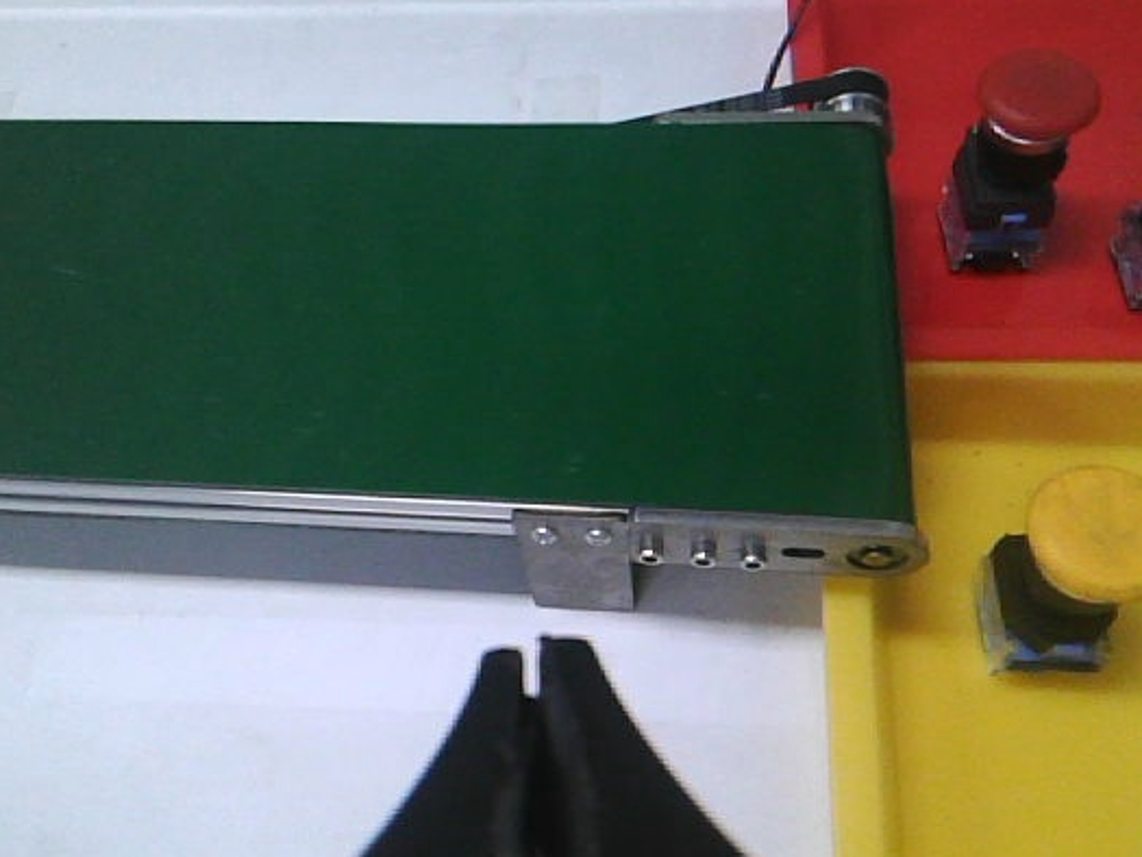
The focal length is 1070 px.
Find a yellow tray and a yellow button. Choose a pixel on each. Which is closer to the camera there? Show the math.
Yellow tray: at (1036, 821), depth ≈ 31.1 cm
Yellow button: at (1108, 538), depth ≈ 27.4 cm
Comparison: 27.4 < 31.1
Answer: yellow button
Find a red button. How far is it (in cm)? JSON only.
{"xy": [1040, 96], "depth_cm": 35.0}
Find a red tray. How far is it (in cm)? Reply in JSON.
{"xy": [919, 9], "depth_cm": 48.6}
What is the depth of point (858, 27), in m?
0.48
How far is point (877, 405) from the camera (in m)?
0.31
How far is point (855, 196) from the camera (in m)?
0.35
